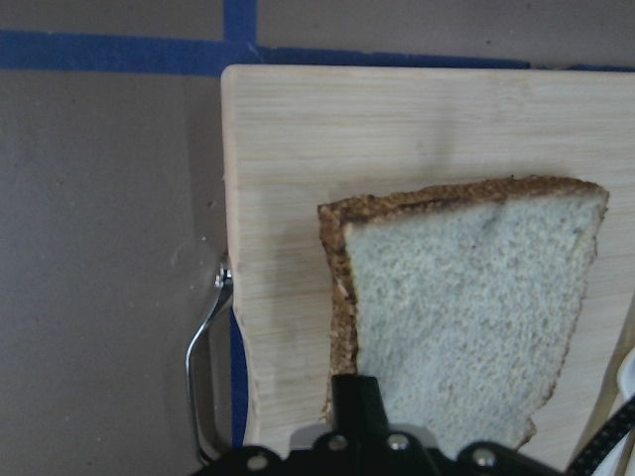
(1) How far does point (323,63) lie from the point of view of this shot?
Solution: It's about 5.8in away.
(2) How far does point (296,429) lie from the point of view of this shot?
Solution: It's about 7.2in away.
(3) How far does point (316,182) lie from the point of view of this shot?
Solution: It's about 5.8in away.
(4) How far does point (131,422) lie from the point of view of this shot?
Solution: It's about 7.0in away.
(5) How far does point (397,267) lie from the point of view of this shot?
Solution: It's about 5.7in away.
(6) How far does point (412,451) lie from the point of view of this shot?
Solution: It's about 4.3in away.
